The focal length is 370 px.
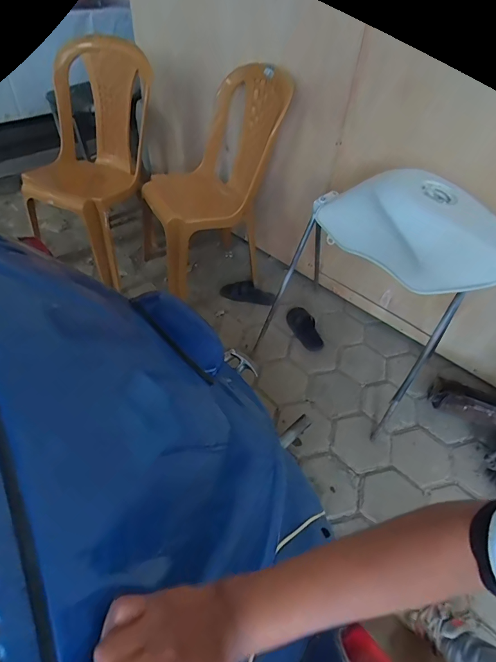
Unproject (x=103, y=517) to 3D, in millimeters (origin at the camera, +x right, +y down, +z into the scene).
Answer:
(-283, 365, 732)

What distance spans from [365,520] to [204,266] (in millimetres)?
1336

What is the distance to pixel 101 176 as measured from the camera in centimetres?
175.4

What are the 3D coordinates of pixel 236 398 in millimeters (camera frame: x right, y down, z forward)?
(-26, 150, 826)

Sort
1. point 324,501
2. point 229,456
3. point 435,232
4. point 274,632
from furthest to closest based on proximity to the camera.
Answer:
point 324,501
point 435,232
point 229,456
point 274,632

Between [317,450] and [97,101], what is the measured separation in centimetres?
175.8

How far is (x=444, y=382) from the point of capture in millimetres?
1462

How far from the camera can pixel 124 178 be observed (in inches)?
68.54

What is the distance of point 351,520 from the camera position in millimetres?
1113

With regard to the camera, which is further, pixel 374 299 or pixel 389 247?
pixel 374 299

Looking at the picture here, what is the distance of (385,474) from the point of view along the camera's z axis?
1212mm

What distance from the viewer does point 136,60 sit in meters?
1.58

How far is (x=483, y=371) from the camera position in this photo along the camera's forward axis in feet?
4.81

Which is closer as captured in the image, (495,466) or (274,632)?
(274,632)

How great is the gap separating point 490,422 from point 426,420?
7.64 inches

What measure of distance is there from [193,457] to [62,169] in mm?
1612

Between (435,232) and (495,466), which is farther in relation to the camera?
(495,466)

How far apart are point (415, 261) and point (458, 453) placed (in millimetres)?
717

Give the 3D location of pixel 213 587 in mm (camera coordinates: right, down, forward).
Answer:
(-29, 217, 316)

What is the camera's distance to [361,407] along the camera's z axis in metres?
1.39

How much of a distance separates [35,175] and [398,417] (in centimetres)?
181.6

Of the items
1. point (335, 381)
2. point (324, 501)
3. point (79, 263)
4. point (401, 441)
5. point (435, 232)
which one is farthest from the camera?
point (79, 263)

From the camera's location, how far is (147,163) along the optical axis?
8.095 ft
